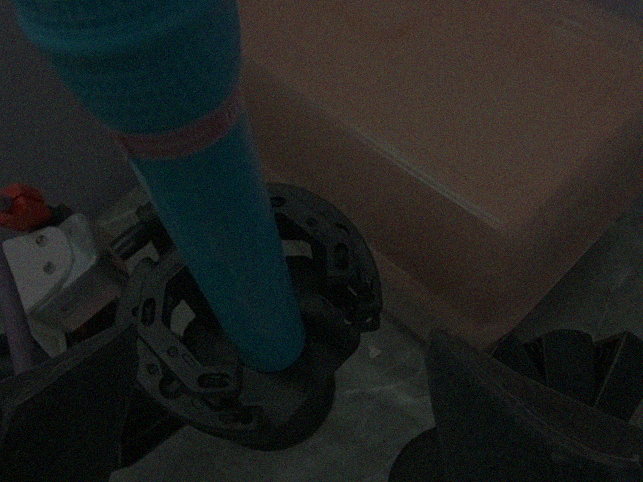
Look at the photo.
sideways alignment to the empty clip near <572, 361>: right by 94 mm
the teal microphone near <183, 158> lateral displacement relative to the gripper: left by 24 mm
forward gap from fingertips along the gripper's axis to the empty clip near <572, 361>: 10 mm
